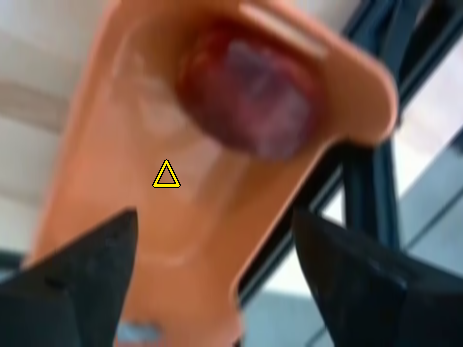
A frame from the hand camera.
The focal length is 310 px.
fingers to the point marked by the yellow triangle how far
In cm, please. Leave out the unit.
12.2
